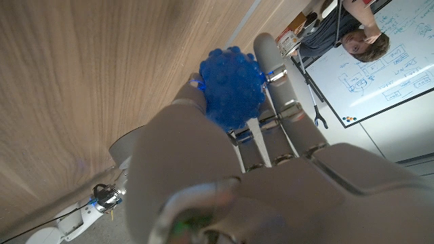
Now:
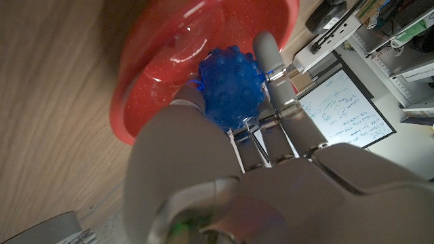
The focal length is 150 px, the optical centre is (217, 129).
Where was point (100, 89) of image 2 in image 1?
out of view
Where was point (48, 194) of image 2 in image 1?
[143, 88]
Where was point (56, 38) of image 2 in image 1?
out of view
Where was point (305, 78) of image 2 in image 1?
out of view
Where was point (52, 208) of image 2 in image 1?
[145, 111]
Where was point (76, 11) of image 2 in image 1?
out of view
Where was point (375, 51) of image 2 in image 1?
out of view
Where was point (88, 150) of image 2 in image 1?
[171, 29]
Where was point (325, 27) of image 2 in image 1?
out of view
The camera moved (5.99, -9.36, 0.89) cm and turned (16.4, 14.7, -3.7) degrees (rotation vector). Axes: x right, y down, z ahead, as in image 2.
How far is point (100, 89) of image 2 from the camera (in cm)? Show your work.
Match in image 1: out of view, so can't triangulate
Depth by eye ≈ 12.8 cm
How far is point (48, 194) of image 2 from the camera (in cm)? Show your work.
Match in image 1: (143, 88)
Lens distortion: small, but non-square pixels can throw off triangulation
Depth by eye ≈ 22.4 cm
